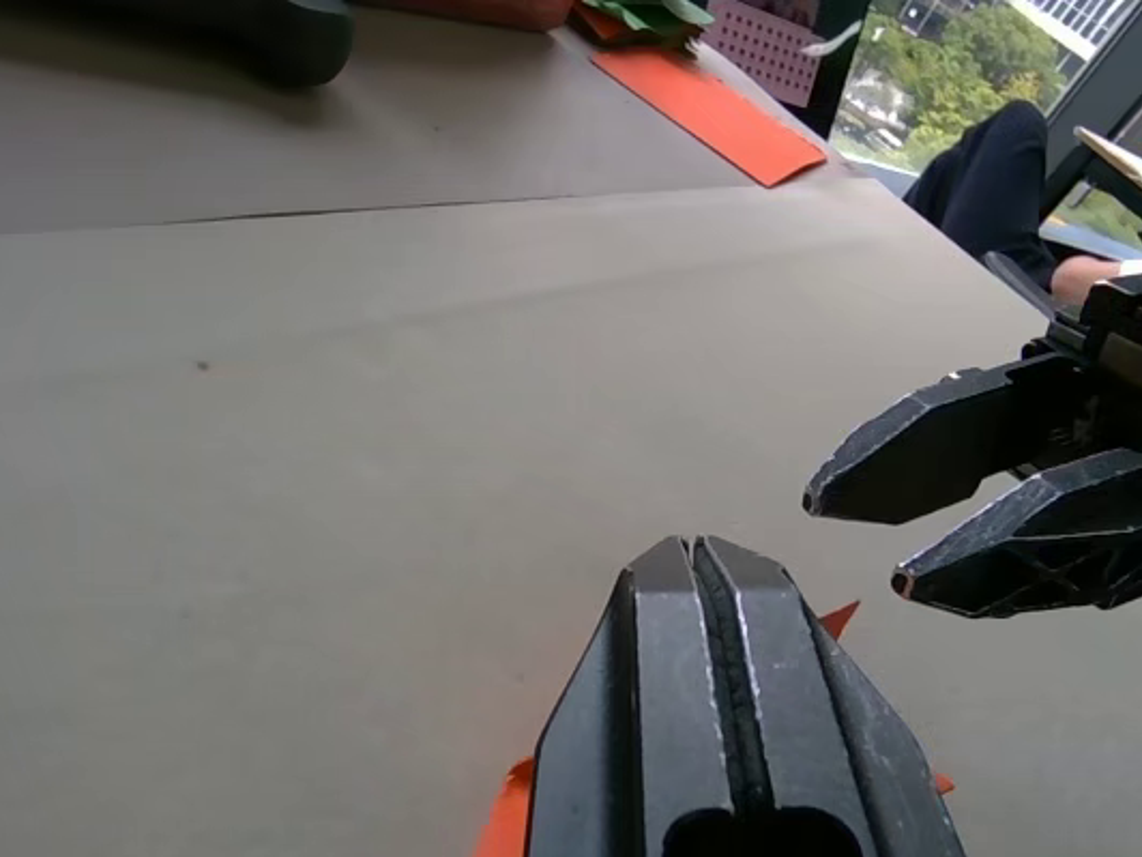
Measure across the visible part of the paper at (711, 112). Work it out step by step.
True size ≈ 14.2 cm
Endpoints: (623, 52), (797, 171)
Size in pixels = √((797 − 623)² + (171 − 52)²) = 211 px
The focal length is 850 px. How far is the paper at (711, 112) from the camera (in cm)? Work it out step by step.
Depth = focal length × true size / size in pixels = 850 × 14.2 / 211 = 57.2 cm
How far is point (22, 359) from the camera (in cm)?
20.0
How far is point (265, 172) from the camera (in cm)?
29.6
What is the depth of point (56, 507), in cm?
17.9
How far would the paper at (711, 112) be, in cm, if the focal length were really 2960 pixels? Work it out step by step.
Depth = focal length × true size / size in pixels = 2960 × 14.2 / 211 = 199.2 cm
